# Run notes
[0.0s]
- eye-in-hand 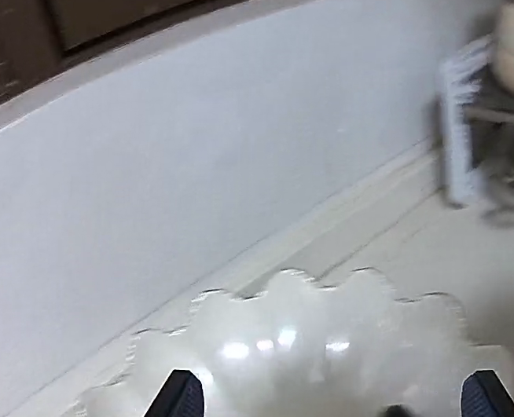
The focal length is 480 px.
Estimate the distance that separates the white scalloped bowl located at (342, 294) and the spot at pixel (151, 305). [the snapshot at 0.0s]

153 millimeters

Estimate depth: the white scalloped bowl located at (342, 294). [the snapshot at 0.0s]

344 millimeters

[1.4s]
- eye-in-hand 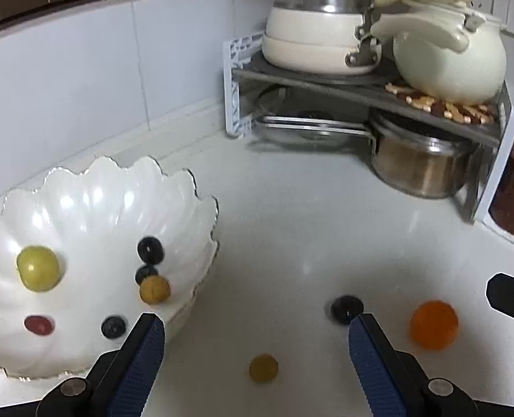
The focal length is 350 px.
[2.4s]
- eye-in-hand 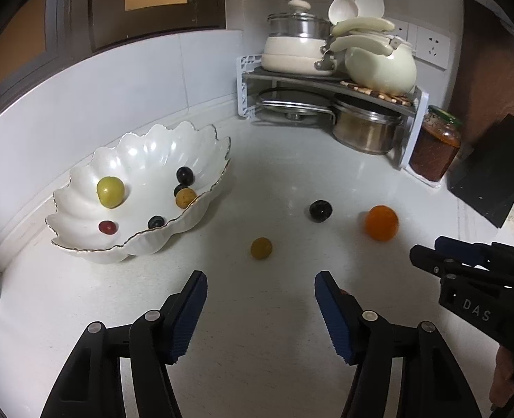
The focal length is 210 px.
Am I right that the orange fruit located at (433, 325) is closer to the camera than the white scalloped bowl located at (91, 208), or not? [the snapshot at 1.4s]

yes

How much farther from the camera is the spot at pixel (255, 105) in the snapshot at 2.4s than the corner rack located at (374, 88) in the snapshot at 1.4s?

101 millimeters

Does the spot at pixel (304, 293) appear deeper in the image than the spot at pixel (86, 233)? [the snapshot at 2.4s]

no

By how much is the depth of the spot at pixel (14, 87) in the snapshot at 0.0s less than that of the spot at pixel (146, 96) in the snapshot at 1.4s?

142 millimeters

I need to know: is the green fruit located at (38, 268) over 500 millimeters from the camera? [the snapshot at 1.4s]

no

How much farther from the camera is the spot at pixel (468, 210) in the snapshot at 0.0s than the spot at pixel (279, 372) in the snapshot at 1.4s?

232 millimeters

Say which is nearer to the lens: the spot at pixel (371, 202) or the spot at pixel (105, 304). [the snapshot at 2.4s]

the spot at pixel (105, 304)

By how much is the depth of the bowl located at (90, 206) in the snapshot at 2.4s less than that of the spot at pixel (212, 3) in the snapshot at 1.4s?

212 millimeters

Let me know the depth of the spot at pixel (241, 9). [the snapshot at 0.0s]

392 millimeters

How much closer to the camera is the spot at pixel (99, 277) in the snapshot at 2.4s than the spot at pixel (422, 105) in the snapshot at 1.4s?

168 millimeters

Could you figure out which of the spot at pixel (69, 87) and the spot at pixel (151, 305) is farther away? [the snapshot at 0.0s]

the spot at pixel (151, 305)

